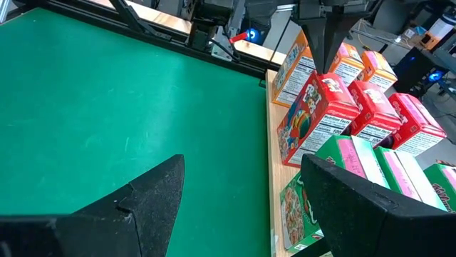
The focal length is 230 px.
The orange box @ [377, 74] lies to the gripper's right.
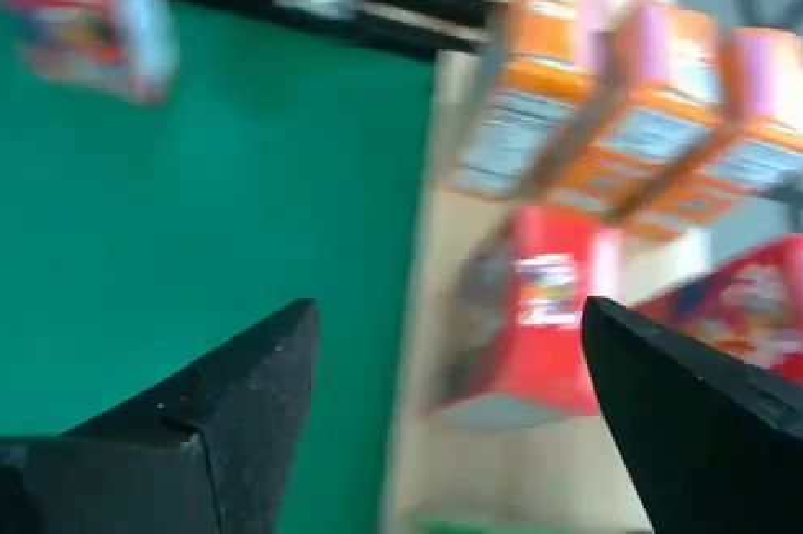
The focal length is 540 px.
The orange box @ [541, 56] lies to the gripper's right.
